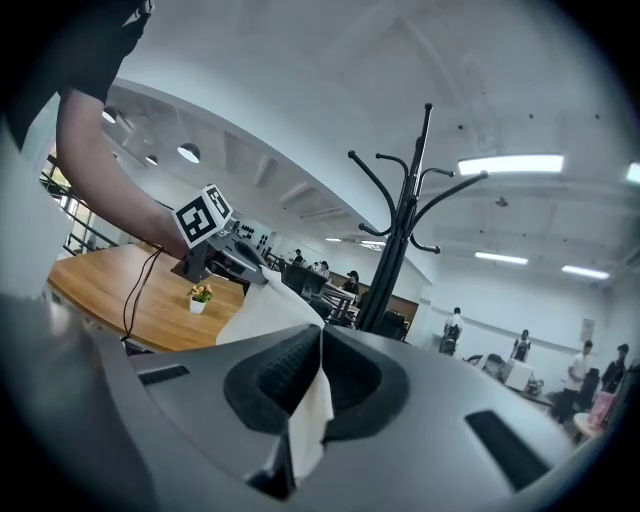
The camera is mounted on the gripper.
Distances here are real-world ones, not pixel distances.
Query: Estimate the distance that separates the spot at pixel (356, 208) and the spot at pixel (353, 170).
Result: 55.9 centimeters
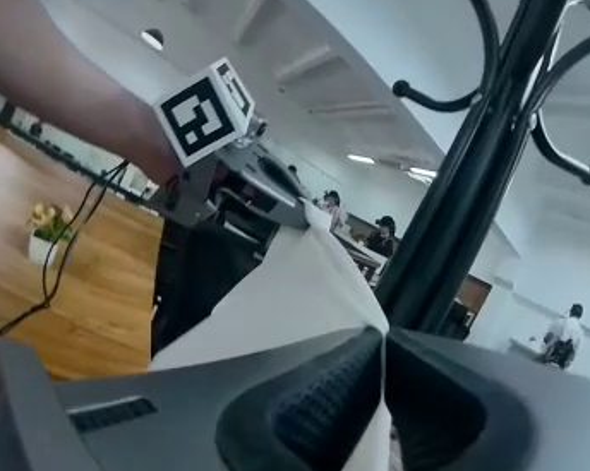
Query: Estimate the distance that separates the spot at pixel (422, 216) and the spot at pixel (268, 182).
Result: 17.5 centimeters
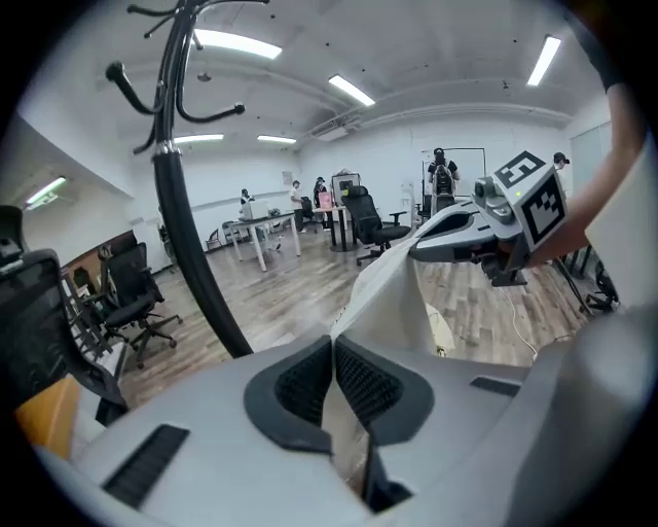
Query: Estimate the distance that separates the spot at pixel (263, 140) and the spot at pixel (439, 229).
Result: 583.5 centimeters
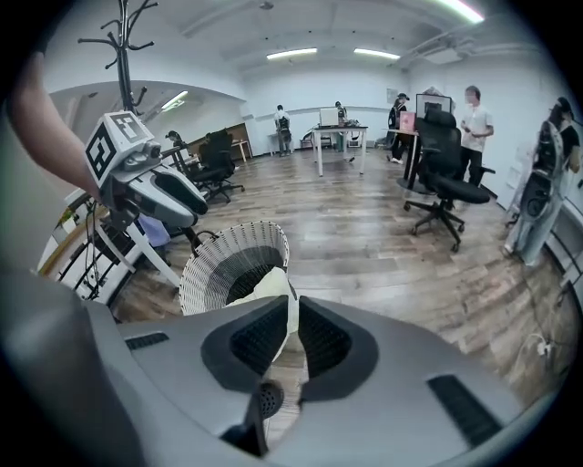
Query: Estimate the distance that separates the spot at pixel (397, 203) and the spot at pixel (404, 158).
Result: 281.9 centimeters
